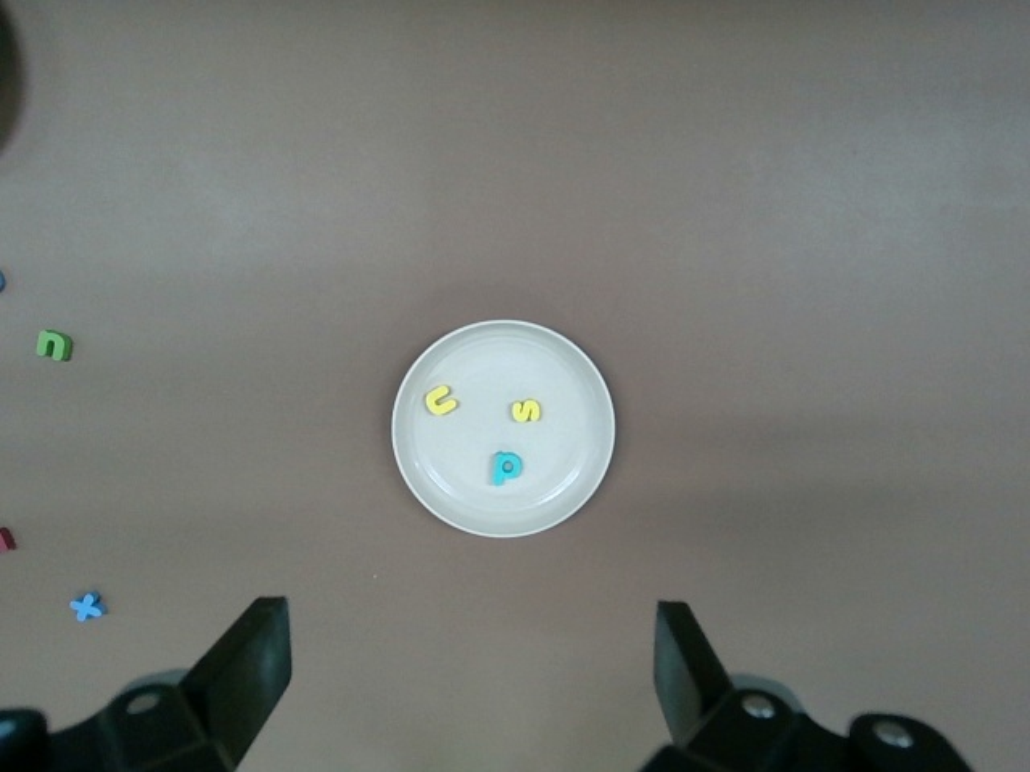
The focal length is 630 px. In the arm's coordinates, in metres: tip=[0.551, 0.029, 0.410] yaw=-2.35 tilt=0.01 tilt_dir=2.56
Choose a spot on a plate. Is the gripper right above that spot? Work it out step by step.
Plate: at (502, 433)
Going straight down, the gripper lands at: (501, 396)
Offset right in the picture ≈ 0.001 m
Offset up in the picture ≈ -0.033 m
Picture right, in the arm's axes = (cos(yaw), sin(yaw)) = (cos(-2.35), sin(-2.35)) = (-0.703, -0.711)
Picture up, in the arm's axes = (-sin(yaw), cos(yaw)) = (0.711, -0.703)
Move = offset right × picture right + offset up × picture up = 0.001 × (-0.703, -0.711) + (-0.033) × (0.711, -0.703) = (-0.024, 0.022) m
Goal = tip + move = (0.551, 0.029) + (-0.024, 0.022) = (0.527, 0.051) m
Distance to move = √((-0.024)² + 0.022²) = 0.033 m
Lined up (within 0.02 m)? 0.033 ≥ 0.02, so no
